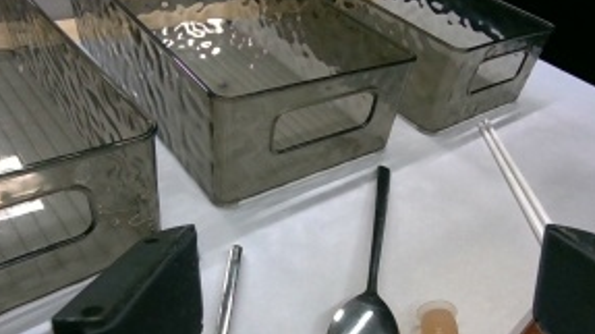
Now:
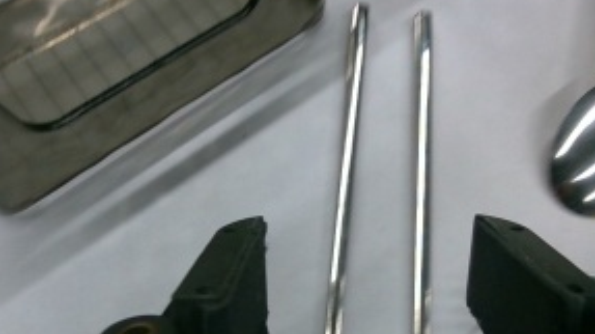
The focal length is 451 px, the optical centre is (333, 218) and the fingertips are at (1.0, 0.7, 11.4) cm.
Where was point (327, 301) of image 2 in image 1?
out of view
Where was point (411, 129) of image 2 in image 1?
[216, 329]
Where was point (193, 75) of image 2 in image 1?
[36, 279]
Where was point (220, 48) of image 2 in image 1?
[66, 261]
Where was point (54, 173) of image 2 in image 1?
out of view
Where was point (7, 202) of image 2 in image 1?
out of view
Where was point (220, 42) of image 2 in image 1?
[66, 255]
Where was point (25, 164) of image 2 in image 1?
out of view
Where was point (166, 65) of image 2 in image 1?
[14, 265]
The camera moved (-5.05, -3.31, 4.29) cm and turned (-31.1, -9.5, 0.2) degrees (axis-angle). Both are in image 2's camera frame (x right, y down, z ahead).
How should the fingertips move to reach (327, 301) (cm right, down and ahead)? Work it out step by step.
Match in image 1: out of view, so can't triangulate
Estimated depth ≈ 15.8 cm
Right of the camera = (x − centre x) × depth ÷ focal length = (327 − 333) × 15.8 ÷ 451 = -0.2 cm
Down from the camera = (y − centre y) × depth ÷ focal length = (301 − 218) × 15.8 ÷ 451 = 2.9 cm
From the fingertips = (right, down, depth) − fingertips = (-0.2, 2.9, 15.8) − (1.0, 0.7, 11.4) = (-1.2, 2.2, 4.4) cm
Between the fingers? no
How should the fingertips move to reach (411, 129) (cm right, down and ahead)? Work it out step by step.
Match in image 1: (216, 329)
Lens distortion: small
Without the rotation = (216, 329) rotated by (31.1, 9.5, -0.2) degrees = (294, 78)
Parallax in x = 294 − 411 = -117 px
Pixels from centre = 294 − 333 = -39 px
Depth = (focal length × move right − pixels from centre × move ahead) ÷ parallax = (451 × (-5.05) − (-39) × 4.29) ÷ (-117) = (-2277.55 − (-167.31)) ÷ (-117) = -2110.24 ÷ (-117) = 18.0 cm
Right of the camera = (x − centre x) × depth ÷ focal length = (411 − 333) × 18.0 ÷ 451 = 3.1 cm
Down from the camera = (y − centre y) × depth ÷ focal length = (129 − 218) × 18.0 ÷ 451 = -3.6 cm
From the fingertips = (right, down, depth) − fingertips = (3.1, -3.6, 18.0) − (1.0, 0.7, 11.4) = (2.1, -4.3, 6.6) cm
Between the fingers? no
